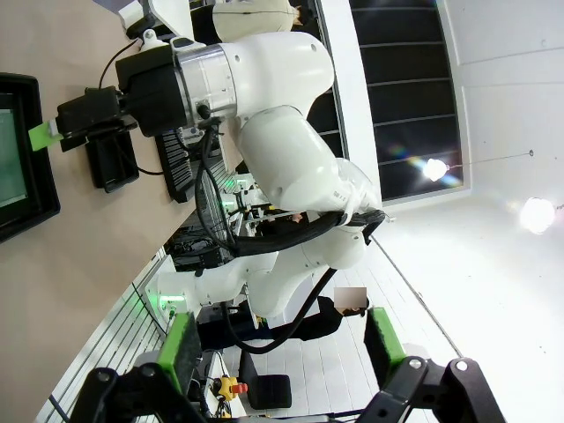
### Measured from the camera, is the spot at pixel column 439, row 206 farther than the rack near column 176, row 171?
yep

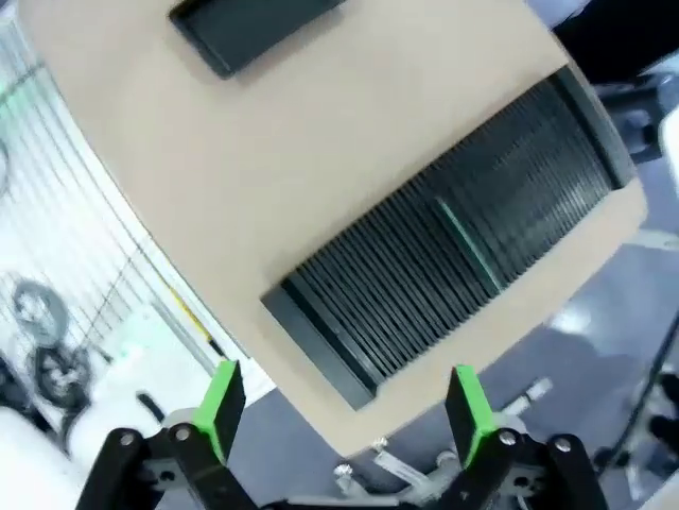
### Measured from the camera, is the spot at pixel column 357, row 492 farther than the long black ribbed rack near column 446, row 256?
yep

